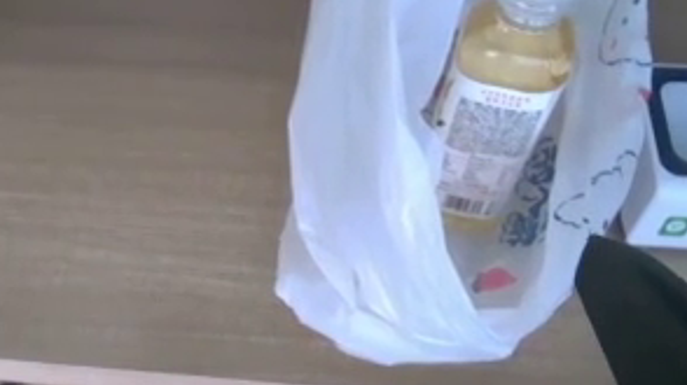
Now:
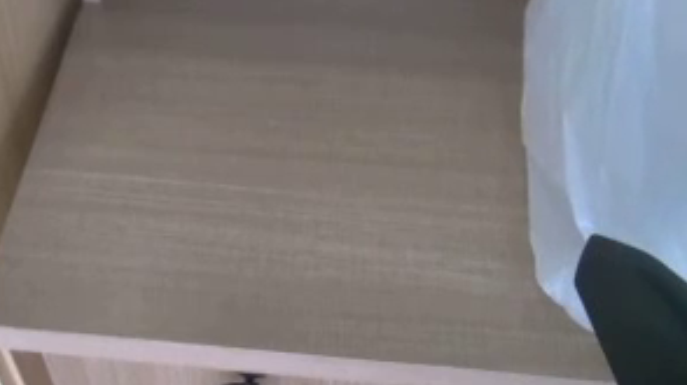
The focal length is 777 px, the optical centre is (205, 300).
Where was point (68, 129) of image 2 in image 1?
out of view
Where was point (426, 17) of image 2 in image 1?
[231, 19]
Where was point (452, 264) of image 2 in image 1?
[202, 268]
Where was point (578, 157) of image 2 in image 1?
[306, 159]
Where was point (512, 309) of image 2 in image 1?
[254, 312]
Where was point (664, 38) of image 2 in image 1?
[362, 39]
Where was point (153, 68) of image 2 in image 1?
out of view
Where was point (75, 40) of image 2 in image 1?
out of view
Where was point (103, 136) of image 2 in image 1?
out of view
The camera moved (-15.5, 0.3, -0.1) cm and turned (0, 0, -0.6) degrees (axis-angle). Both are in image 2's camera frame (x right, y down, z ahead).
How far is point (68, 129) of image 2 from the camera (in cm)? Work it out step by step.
Match in image 1: out of view, so can't triangulate
Estimated depth: about 54.7 cm
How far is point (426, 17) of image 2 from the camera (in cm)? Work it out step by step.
Match in image 1: (231, 19)
Lens distortion: small
With the camera's turn undone = (231, 19) rotated by (0, 0, 0.6) degrees = (234, 19)
Shift in x = 234 - 426 = -192 px
Pixels from centre = 234 - 205 = 29 px
Depth = (focal length * move right - pixels from centre * move ahead) / shift = (777 * (-15.5) - 29 * (-0.1)) / (-192) = (-12043.5 - (-2.9)) / (-192) = -12040.6 / (-192) = 62.7 cm
